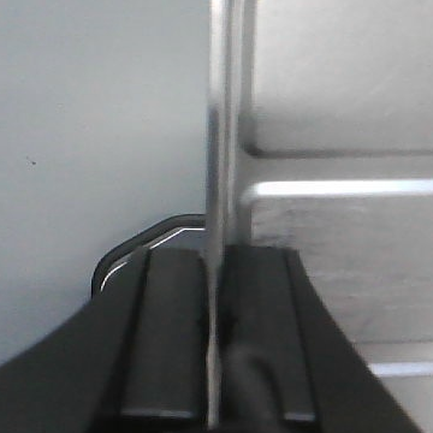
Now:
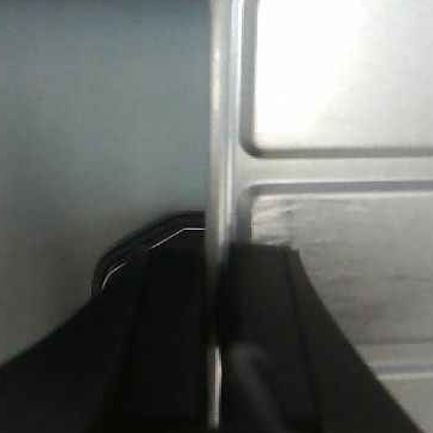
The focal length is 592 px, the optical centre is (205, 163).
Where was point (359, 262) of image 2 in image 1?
[353, 264]
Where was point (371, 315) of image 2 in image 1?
[365, 316]
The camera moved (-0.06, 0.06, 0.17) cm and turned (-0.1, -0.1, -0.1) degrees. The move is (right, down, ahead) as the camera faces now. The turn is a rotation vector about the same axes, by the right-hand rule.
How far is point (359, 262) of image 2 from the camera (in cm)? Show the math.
Match in image 1: (353, 264)
Lens distortion: small
Without the rotation = (353, 264) rotated by (0.1, 0.1, 0.1) degrees = (354, 263)
Shift in x = 354 − 359 = -5 px, too small to triangulate
Depth by eye ≈ 13.5 cm
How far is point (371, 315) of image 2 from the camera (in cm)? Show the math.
Match in image 1: (365, 316)
Lens distortion: small
Without the rotation = (365, 316) rotated by (0.1, 0.1, 0.1) degrees = (366, 315)
Shift in x = 366 − 371 = -5 px, too small to triangulate
Depth by eye ≈ 13.9 cm
